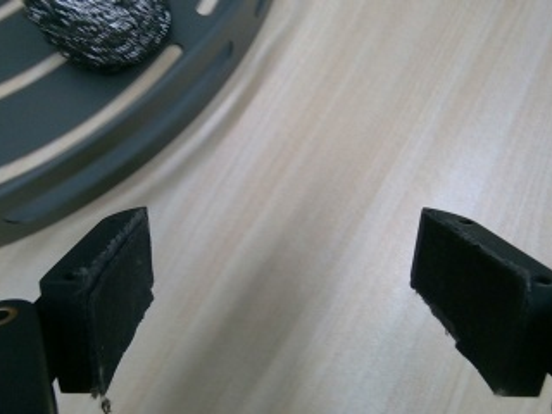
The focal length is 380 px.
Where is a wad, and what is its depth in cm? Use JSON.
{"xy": [100, 25], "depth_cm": 14.8}
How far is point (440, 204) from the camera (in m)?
0.168
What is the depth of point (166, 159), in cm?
16.8
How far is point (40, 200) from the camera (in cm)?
13.8
